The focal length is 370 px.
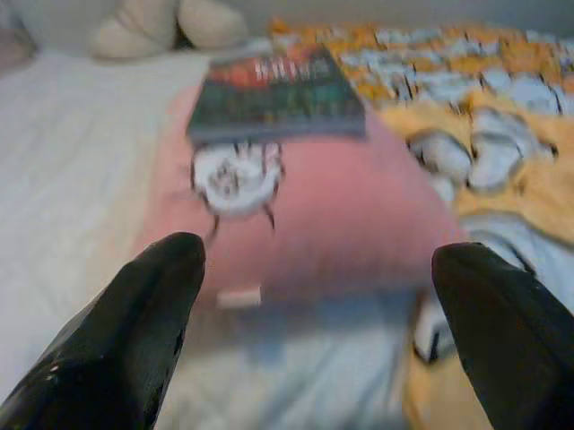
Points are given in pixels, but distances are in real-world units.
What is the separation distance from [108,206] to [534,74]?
2.730ft

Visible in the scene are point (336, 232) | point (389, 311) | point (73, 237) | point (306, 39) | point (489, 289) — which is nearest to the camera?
point (489, 289)

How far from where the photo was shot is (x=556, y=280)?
11.61 inches

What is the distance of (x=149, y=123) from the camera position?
64.4 centimetres

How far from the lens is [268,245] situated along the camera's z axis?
0.235 metres

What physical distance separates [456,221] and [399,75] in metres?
0.617

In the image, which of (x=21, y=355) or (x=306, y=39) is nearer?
(x=21, y=355)

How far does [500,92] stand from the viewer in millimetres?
663

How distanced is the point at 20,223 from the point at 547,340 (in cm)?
49.4

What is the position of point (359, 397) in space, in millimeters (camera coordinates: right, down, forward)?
(51, 136, 271)

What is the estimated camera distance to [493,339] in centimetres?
7.4

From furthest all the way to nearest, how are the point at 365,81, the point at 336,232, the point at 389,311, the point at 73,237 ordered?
the point at 365,81, the point at 73,237, the point at 389,311, the point at 336,232

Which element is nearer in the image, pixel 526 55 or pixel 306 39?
pixel 526 55

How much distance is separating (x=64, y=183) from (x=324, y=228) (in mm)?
406

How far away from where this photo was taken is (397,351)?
28.0 centimetres

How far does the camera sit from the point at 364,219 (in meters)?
0.246

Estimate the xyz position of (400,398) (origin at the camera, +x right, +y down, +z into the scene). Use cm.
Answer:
(8.2, 13.7, 27.0)

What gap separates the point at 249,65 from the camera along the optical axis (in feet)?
1.270

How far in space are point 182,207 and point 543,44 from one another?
1.121 m

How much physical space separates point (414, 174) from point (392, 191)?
38mm

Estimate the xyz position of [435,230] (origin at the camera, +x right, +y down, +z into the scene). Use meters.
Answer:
(0.104, 0.011, 0.260)

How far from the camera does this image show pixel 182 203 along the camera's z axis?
0.823 feet
